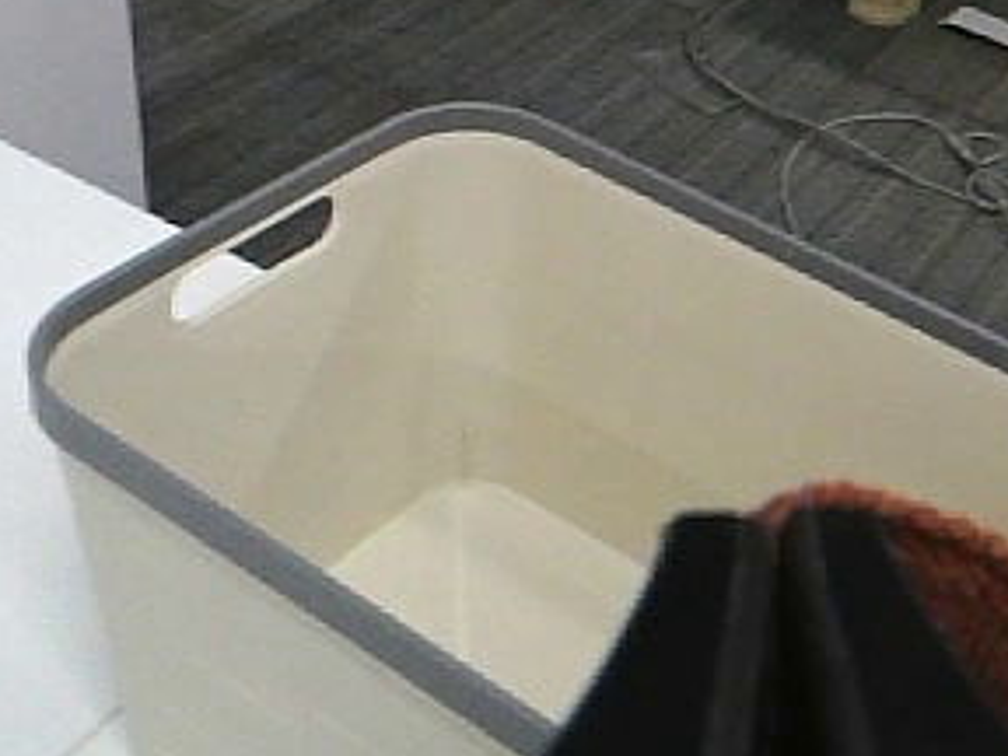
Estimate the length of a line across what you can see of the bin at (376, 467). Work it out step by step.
Real span ≈ 32.2 cm
Edge pixels: (114, 648), (893, 290)
Span in pixels = √((893 - 114)² + (648 - 290)²) = 857 px
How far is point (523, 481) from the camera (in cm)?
84.8
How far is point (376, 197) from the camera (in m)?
0.741
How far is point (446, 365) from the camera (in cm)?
81.7
